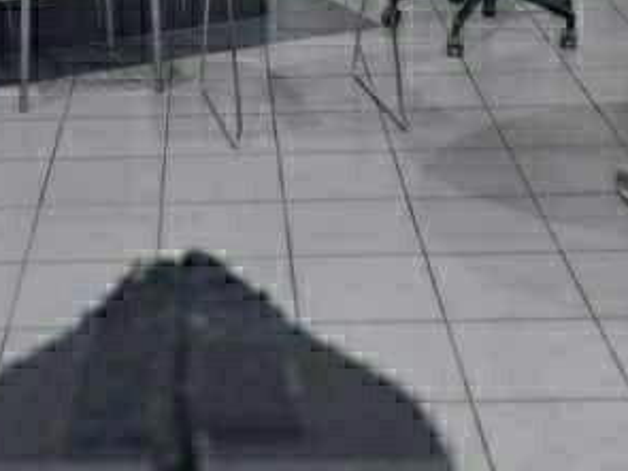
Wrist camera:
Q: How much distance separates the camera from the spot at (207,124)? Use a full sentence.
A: The camera is separated from the spot at (207,124) by 3.28 metres.
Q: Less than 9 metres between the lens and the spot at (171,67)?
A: yes
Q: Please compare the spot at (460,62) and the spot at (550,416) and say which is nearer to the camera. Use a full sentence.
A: Out of the spot at (460,62) and the spot at (550,416), closest to the camera is the spot at (550,416).
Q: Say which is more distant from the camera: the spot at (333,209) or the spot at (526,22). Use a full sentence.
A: Depth comparison of the spot at (333,209) and the spot at (526,22): the farther is the spot at (526,22).
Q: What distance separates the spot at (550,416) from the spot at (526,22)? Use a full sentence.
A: A straight line from the spot at (550,416) to the spot at (526,22) would be 2.01 metres long.
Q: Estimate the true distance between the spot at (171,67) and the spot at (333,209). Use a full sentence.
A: The distance separating the spot at (171,67) and the spot at (333,209) is roughly 0.96 metres.
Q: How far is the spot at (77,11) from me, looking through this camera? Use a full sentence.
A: Seen from the camera, the spot at (77,11) lies at a depth of 3.67 metres.
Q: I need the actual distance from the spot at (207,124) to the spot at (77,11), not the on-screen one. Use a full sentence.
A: distance from the spot at (207,124) to the spot at (77,11) is roughly 0.64 metres
